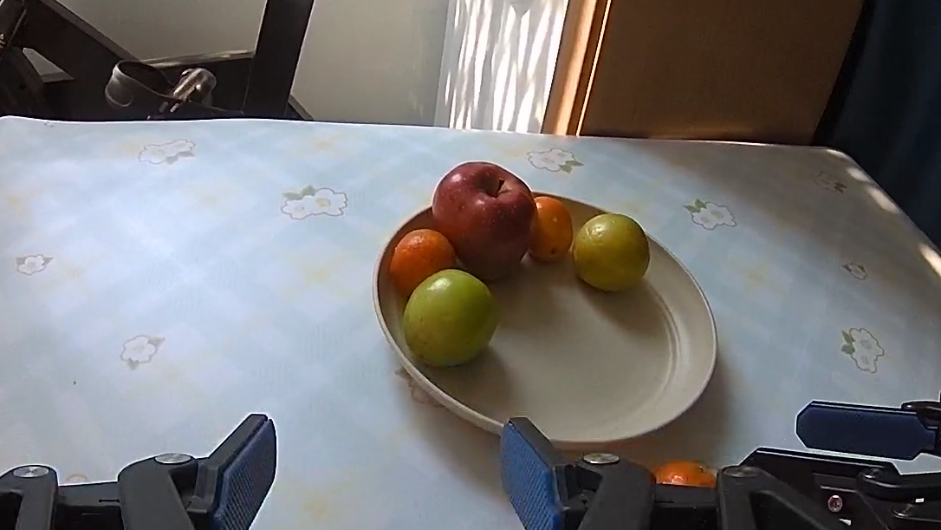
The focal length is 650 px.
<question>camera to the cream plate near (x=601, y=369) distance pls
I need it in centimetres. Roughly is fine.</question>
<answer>about 34 cm</answer>
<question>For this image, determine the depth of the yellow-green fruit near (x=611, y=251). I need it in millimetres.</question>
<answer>about 360 mm</answer>
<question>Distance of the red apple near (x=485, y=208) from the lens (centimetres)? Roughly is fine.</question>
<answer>about 35 cm</answer>
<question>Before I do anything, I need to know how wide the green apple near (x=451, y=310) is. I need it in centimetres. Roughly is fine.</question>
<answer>about 5 cm</answer>
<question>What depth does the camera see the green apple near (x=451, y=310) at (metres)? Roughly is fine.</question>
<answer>about 0.31 m</answer>
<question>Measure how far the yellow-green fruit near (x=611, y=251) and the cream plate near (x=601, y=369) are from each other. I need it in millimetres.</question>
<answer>about 70 mm</answer>
